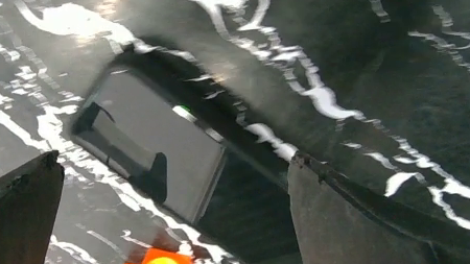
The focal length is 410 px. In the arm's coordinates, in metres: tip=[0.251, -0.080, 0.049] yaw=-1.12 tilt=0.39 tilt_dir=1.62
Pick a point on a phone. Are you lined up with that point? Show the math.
Phone: pixel (144, 122)
Going straight down, the gripper lands at: (208, 95)
Error right in the image ≈ -0.027 m
Error up in the image ≈ -0.019 m
Image right, in the arm's axes = (cos(yaw), sin(yaw)) = (cos(-1.12), sin(-1.12)) = (0.436, -0.900)
Image up, in the arm's axes = (-sin(yaw), cos(yaw)) = (0.900, 0.436)
Move = error right × image right + error up × image up = -0.027 × (0.436, -0.900) + (-0.019) × (0.900, 0.436) = (-0.029, 0.016) m
Goal = tip + move = (0.251, -0.080) + (-0.029, 0.016) = (0.222, -0.064) m
Length of the move = √((-0.029)² + 0.016²) = 0.033 m
Lined up (within 0.02 m)? 0.033 ≥ 0.02, so no
